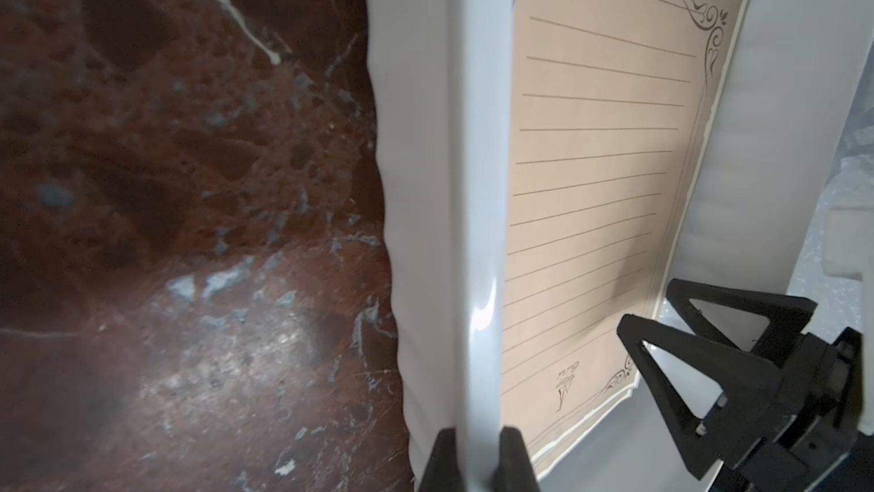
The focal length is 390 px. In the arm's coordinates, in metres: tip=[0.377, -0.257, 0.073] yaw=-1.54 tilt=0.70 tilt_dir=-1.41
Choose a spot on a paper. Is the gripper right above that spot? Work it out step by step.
Paper: at (626, 22)
Going straight down, the gripper lands at: (373, 329)
Error right in the image ≈ 0.117 m
Error up in the image ≈ 0.096 m
Image right, in the arm's axes = (cos(yaw), sin(yaw)) = (cos(-1.54), sin(-1.54)) = (0.031, -1.000)
Image up, in the arm's axes = (-sin(yaw), cos(yaw)) = (1.000, 0.031)
Move = error right × image right + error up × image up = 0.117 × (0.031, -1.000) + 0.096 × (1.000, 0.031) = (0.100, -0.114) m
Goal = tip + move = (0.377, -0.257) + (0.100, -0.114) = (0.477, -0.371) m
Distance to move = √(0.100² + (-0.114)²) = 0.152 m
Lined up (within 0.02 m)? 0.152 ≥ 0.02, so no
